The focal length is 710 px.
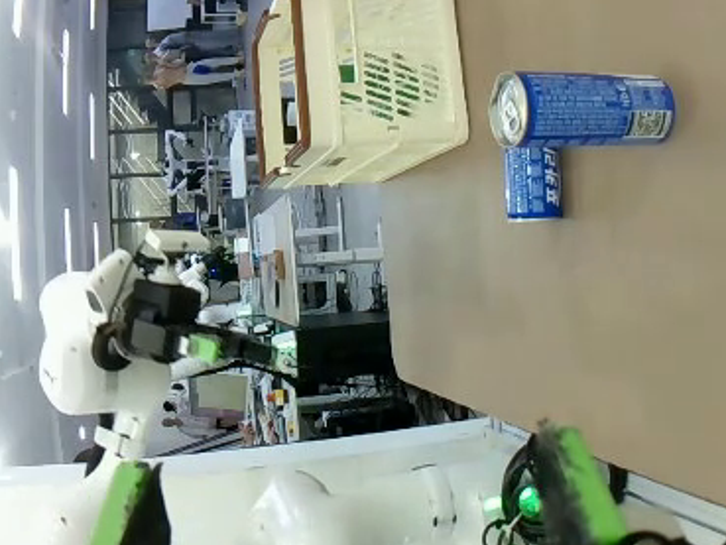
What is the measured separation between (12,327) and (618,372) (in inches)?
168.76

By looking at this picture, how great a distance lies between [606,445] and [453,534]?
0.465 m

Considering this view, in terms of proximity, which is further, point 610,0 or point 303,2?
point 303,2

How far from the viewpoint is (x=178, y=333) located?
0.685m

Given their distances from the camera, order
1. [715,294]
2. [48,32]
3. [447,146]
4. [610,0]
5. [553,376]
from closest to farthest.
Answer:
[715,294], [610,0], [553,376], [447,146], [48,32]

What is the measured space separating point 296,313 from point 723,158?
2548 millimetres

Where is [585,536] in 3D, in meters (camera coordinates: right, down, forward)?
(0.041, 0.049, 0.121)

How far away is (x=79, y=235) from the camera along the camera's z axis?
5044mm

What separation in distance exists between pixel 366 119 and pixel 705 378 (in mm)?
478

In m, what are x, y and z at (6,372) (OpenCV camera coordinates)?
(-2.210, 0.630, 3.995)

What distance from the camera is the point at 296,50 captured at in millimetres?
788

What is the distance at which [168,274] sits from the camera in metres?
0.749

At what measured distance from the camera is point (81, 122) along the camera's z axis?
504.0 cm

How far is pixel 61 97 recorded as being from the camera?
4.959 metres

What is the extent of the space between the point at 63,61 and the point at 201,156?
1.314 metres

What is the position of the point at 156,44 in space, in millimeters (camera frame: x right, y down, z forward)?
(-1617, -1784, 5192)

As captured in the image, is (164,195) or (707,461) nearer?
(707,461)

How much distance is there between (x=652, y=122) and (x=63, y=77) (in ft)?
17.390

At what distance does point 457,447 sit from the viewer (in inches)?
81.50

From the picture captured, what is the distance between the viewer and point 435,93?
824mm

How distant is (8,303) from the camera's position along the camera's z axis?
408.3cm

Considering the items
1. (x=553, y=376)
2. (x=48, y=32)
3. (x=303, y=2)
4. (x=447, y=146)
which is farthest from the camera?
(x=48, y=32)

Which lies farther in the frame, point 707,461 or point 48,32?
point 48,32
